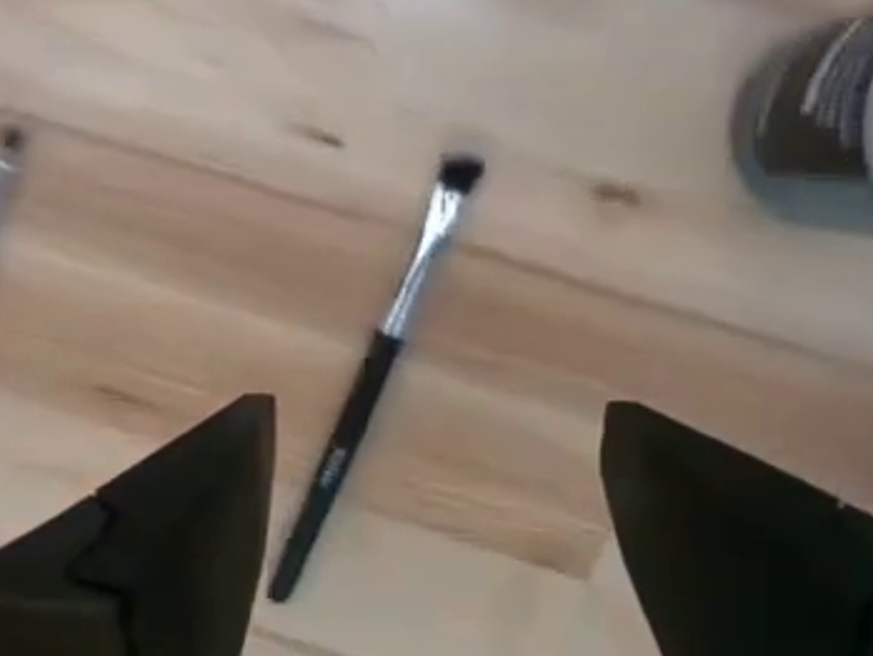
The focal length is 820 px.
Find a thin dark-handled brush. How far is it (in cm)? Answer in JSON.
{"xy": [371, 374], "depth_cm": 22.0}
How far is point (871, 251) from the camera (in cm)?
20.6
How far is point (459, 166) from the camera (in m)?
0.210
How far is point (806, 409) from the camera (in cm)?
21.3
